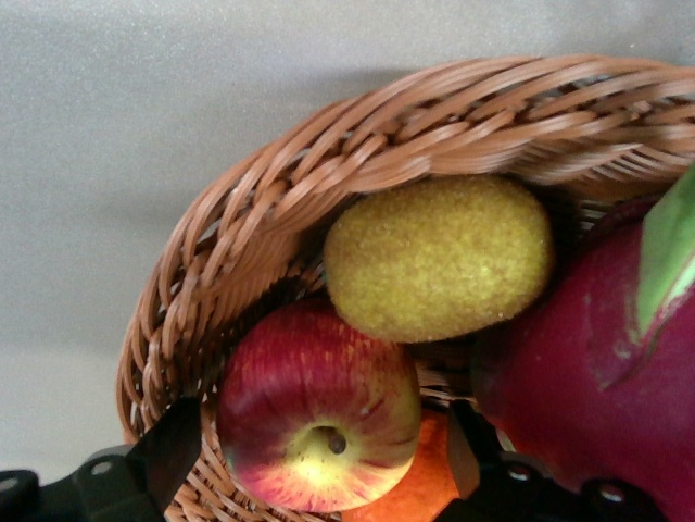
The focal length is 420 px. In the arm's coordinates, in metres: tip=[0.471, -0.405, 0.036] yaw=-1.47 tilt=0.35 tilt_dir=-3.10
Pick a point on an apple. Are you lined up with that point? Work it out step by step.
Apple: pixel (317, 405)
Going straight down, the gripper lands at: (324, 425)
Error right in the image ≈ 0.002 m
Error up in the image ≈ 0.037 m
Image right, in the arm's axes = (cos(yaw), sin(yaw)) = (cos(-1.47), sin(-1.47)) = (0.101, -0.995)
Image up, in the arm's axes = (-sin(yaw), cos(yaw)) = (0.995, 0.101)
Move = error right * image right + error up * image up = 0.002 * (0.101, -0.995) + 0.037 * (0.995, 0.101) = (0.037, 0.002) m
Target = tip + move = (0.471, -0.405) + (0.037, 0.002) = (0.508, -0.403) m
Length of the move = sqrt(0.037^2 + 0.002^2) = 0.037 m
Lined up (within 0.02 m)? 0.037 >= 0.02, so no
